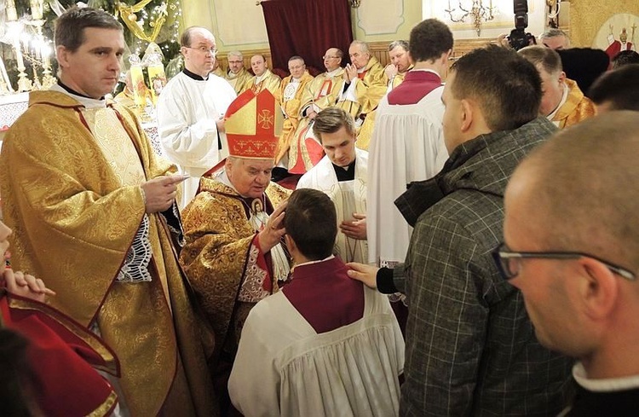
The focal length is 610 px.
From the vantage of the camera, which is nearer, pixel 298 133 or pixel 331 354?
pixel 331 354

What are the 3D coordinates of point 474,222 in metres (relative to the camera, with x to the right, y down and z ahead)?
(0.35, 0.03, 1.38)

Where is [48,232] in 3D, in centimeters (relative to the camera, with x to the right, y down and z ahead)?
(-100, 9, 226)

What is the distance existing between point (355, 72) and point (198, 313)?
5727 millimetres

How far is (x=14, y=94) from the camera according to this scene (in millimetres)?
7055

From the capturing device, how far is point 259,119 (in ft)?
9.98

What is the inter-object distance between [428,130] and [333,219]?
1452 millimetres

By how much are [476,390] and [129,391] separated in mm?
1506

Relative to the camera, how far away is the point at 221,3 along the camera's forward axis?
10.3 meters

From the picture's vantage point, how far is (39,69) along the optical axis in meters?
7.92

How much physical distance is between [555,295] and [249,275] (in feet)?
6.47

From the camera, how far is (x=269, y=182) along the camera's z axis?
312 centimetres

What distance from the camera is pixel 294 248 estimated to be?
212 cm

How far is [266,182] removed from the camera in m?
2.92

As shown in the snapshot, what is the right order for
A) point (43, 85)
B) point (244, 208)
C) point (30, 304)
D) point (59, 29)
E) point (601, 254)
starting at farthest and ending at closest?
point (43, 85), point (244, 208), point (59, 29), point (30, 304), point (601, 254)

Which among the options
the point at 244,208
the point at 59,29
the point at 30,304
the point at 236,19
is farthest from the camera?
the point at 236,19

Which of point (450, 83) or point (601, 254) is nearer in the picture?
point (601, 254)

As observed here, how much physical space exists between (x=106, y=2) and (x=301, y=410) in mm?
7775

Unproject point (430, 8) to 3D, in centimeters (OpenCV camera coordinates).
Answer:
(135, -244, 748)

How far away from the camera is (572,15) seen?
207 inches

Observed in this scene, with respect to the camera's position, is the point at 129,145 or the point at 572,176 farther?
the point at 129,145

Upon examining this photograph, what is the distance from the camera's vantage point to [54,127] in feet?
7.64

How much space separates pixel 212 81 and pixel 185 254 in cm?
280
